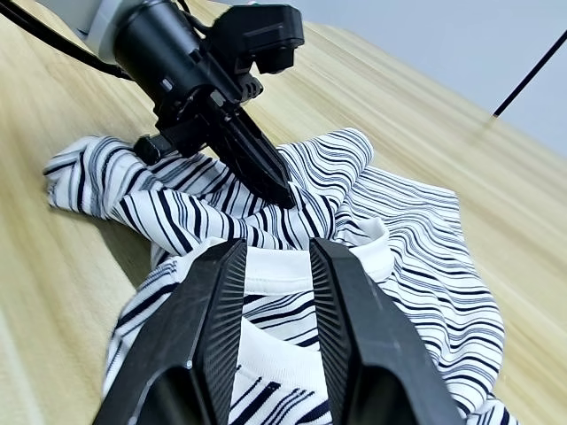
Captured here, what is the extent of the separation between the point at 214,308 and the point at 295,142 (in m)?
0.283

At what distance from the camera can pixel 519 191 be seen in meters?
0.419

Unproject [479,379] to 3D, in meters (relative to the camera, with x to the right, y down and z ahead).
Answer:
(0.124, 0.095, 0.169)

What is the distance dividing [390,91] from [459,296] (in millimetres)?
517

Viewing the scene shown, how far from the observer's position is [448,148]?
0.454 m

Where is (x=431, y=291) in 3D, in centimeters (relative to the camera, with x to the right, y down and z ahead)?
(12.0, 5.1, 21.8)

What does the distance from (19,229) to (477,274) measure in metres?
0.349

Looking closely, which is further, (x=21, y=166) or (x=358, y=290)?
(x=21, y=166)

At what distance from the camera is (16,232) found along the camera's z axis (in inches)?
6.06

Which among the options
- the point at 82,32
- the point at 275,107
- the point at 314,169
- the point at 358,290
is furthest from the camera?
the point at 275,107

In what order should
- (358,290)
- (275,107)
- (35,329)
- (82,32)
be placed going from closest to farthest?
(358,290), (35,329), (82,32), (275,107)

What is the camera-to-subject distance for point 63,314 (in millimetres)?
134

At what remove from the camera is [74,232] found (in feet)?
0.539

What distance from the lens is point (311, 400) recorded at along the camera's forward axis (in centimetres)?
12.9

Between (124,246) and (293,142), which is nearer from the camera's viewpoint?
(124,246)

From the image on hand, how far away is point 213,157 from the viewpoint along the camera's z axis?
0.805ft

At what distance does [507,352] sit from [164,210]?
0.838 ft

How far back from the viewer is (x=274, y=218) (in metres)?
0.199

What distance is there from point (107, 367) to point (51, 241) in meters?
0.085

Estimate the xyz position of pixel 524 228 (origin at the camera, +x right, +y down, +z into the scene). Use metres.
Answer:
(0.305, 0.000, 0.338)

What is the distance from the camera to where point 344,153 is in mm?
270

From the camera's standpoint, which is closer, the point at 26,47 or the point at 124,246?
the point at 124,246

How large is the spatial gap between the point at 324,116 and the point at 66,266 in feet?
1.180
